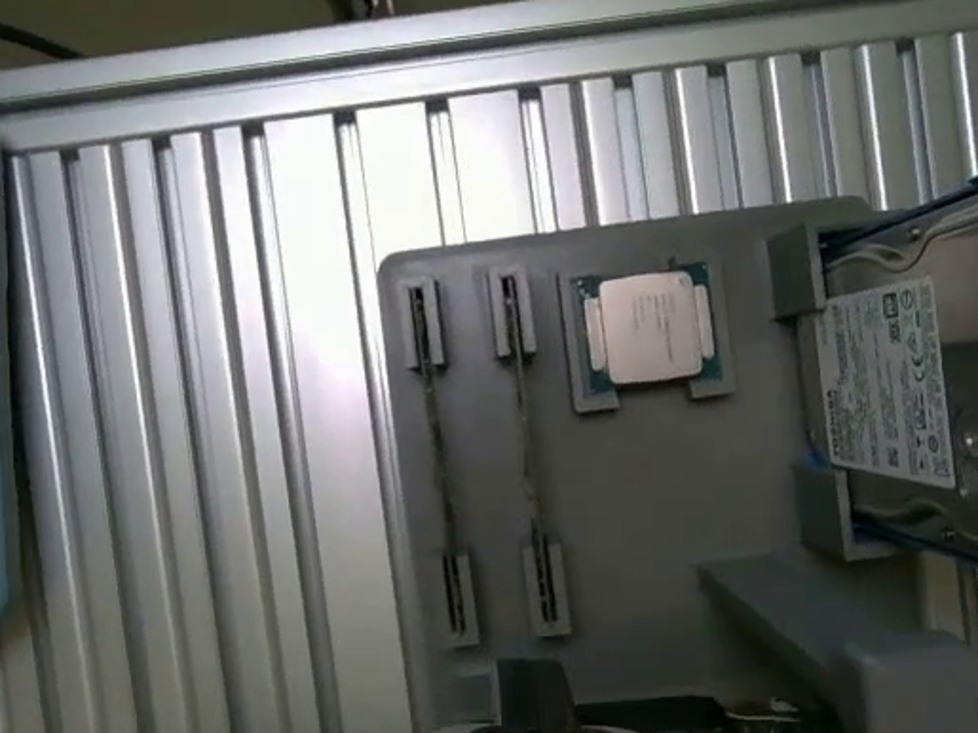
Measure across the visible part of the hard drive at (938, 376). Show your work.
Physical span ~ 10.2 cm
Edges: (938, 209), (938, 547)
Span in pixels = 547 - 209 = 338 px
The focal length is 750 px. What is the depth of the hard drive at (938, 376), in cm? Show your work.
Distance = focal length * physical span / span in pixels = 750 * 10.2 / 338 = 22.6 cm
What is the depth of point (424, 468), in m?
0.312
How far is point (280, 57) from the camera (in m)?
0.316
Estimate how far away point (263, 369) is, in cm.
32.1
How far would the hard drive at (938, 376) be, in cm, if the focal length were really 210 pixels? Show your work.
Distance = focal length * physical span / span in pixels = 210 * 10.2 / 338 = 6.3 cm
